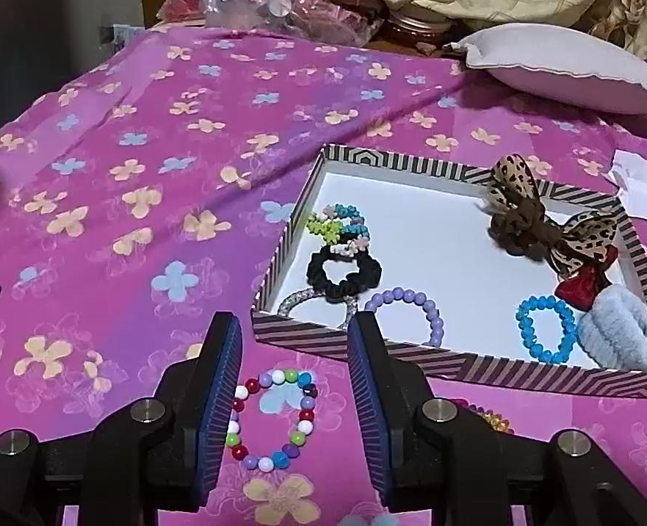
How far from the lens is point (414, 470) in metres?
0.072

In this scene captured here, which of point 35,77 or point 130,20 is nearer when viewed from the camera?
point 35,77

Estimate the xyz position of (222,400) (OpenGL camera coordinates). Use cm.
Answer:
(-2.2, -3.0, -9.4)

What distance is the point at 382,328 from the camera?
0.339 metres

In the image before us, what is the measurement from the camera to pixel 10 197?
42.8 centimetres

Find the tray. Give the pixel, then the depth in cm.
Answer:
(465,364), 28.7 cm

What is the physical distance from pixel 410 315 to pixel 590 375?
14.7cm

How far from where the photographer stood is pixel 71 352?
0.303 meters

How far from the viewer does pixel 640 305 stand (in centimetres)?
29.6

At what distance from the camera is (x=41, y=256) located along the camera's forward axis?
0.356 metres

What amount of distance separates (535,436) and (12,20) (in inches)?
57.63

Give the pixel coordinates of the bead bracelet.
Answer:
[273,422]

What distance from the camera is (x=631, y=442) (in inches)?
10.33

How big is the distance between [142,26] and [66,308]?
4.634 feet

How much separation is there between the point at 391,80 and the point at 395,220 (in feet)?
1.179

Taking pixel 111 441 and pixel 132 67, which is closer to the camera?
pixel 111 441

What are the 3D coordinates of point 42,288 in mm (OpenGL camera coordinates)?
(-240, -28, -336)

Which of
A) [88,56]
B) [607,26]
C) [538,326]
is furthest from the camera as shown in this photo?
[88,56]

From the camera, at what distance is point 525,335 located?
33.1 cm
